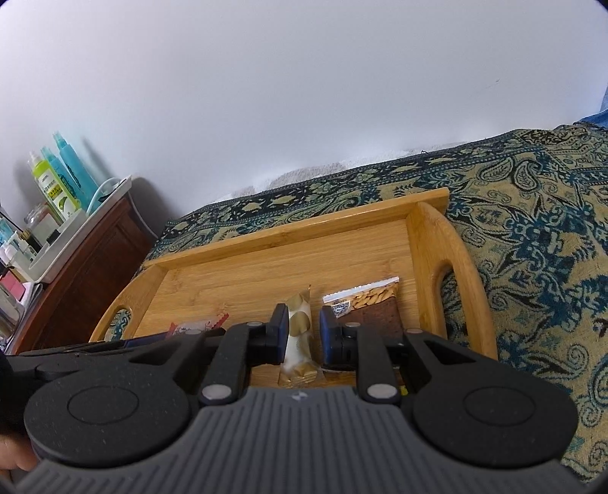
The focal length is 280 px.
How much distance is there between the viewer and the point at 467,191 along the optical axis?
246 millimetres

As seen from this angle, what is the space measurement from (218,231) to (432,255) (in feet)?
0.976

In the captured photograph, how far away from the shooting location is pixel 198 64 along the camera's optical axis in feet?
1.180

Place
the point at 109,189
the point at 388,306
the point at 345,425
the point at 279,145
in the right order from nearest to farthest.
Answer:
the point at 345,425 < the point at 388,306 < the point at 279,145 < the point at 109,189

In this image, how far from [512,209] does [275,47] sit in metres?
0.360

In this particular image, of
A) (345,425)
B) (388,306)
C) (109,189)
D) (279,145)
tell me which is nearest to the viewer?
(345,425)

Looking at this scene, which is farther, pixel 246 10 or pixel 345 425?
pixel 246 10

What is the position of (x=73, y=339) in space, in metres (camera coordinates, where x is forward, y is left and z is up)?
(0.330, 0.370, -0.157)

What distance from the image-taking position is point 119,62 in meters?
0.356

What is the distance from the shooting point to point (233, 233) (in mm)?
359

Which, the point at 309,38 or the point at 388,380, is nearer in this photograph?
the point at 388,380

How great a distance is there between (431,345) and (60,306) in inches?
19.35

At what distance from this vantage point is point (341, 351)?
93 mm

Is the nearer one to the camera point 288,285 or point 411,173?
point 288,285

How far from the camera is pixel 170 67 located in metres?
0.366

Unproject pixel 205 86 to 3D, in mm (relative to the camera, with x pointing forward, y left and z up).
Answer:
(385, 154, 251)

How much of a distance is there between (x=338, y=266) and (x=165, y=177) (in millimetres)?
453

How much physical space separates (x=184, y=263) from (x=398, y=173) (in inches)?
11.32

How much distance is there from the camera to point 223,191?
0.524 m

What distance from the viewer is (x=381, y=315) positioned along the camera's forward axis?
6.40 inches

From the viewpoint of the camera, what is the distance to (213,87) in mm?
387

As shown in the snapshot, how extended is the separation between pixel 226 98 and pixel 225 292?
1.021 ft

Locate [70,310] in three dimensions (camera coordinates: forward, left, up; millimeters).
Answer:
(336, 374, -109)
